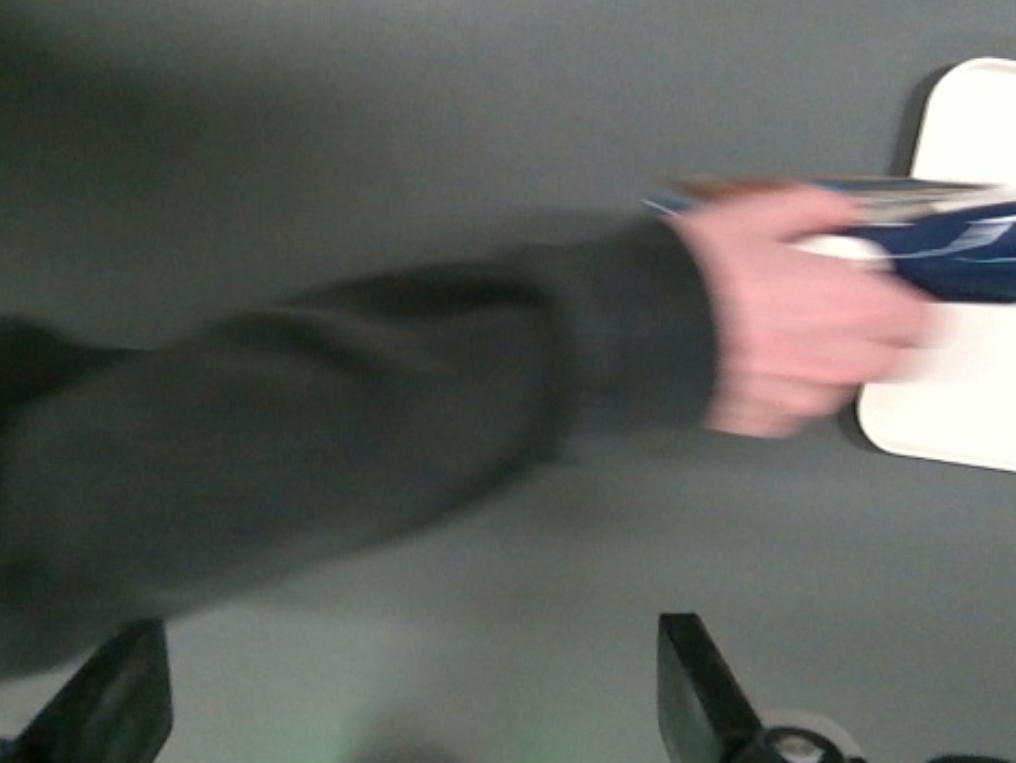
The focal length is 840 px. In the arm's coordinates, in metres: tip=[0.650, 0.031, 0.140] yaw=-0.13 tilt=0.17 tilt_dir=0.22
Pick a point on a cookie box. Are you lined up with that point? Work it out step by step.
Cookie box: at (949, 239)
Going straight down, the gripper lands at: (376, 488)
Error right in the image ≈ 0.241 m
Error up in the image ≈ 0.074 m
Image right, in the arm's axes = (cos(yaw), sin(yaw)) = (cos(-0.13), sin(-0.13)) = (0.992, -0.130)
Image up, in the arm's axes = (-sin(yaw), cos(yaw)) = (0.130, 0.992)
Move = error right * image right + error up * image up = 0.241 * (0.992, -0.130) + 0.074 * (0.130, 0.992) = (0.249, 0.042) m
Target = tip + move = (0.650, 0.031) + (0.249, 0.042) = (0.899, 0.073) m
Length of the move = sqrt(0.249^2 + 0.042^2) = 0.253 m
Lined up (within 0.02 m)? 0.253 >= 0.02, so no
